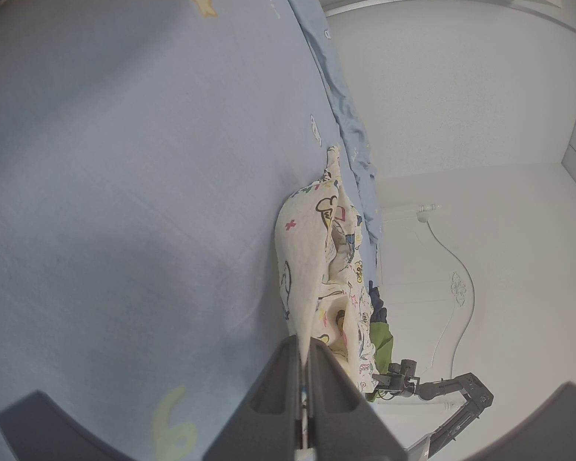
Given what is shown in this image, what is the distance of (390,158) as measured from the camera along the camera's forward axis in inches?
64.81

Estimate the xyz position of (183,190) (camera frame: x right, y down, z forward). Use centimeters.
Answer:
(-4.3, -1.7, 7.3)

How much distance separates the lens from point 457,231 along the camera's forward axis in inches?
44.10

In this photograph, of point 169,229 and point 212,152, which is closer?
point 169,229

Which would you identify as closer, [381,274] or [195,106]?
[195,106]

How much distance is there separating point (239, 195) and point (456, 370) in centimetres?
135.7

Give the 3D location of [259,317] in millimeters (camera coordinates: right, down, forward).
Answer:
(-17, 49, 103)

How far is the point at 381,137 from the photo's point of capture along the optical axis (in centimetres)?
150.1

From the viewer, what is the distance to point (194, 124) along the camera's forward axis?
7.9cm

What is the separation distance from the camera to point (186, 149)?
75mm

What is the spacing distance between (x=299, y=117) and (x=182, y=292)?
23.1 centimetres

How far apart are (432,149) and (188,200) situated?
204.7cm

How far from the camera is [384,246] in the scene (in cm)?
134.3

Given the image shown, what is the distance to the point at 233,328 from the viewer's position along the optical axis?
0.084 metres

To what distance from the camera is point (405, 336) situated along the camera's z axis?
92.3cm

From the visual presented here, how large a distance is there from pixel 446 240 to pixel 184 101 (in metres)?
1.596

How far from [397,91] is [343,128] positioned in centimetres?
119.3

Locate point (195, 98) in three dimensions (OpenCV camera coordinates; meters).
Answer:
(-0.046, -0.065, 0.080)

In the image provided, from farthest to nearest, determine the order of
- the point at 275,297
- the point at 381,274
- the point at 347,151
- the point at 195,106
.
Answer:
the point at 381,274
the point at 347,151
the point at 275,297
the point at 195,106

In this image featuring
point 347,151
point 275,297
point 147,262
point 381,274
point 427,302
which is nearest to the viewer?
point 147,262

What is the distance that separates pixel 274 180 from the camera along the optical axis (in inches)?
5.56

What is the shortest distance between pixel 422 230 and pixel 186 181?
1.598 meters

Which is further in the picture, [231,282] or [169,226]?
[231,282]
